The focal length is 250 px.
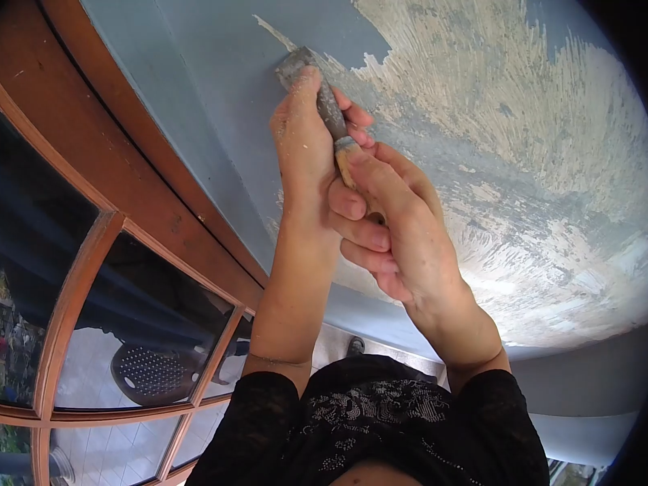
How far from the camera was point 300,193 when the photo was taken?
17.2 centimetres

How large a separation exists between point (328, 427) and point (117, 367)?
124.1 centimetres

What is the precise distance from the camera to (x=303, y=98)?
0.147m

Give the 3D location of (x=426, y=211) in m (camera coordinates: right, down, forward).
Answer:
(0.056, -0.017, 0.127)

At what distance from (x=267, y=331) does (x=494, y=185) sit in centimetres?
27.9

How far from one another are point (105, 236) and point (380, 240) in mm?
250

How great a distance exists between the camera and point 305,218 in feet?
0.595

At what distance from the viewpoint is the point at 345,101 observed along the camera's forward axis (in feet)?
0.515

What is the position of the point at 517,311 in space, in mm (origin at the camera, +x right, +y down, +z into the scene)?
(418, 135, 393)

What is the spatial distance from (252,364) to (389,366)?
0.260 metres

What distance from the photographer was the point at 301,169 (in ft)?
0.528

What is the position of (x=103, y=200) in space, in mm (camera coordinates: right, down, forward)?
(-205, -45, 163)

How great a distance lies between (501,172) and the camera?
0.609 ft

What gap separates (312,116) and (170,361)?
1.474 meters

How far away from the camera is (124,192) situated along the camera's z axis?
0.602 feet

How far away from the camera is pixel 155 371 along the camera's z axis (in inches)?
37.47

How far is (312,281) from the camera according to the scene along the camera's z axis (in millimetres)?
218
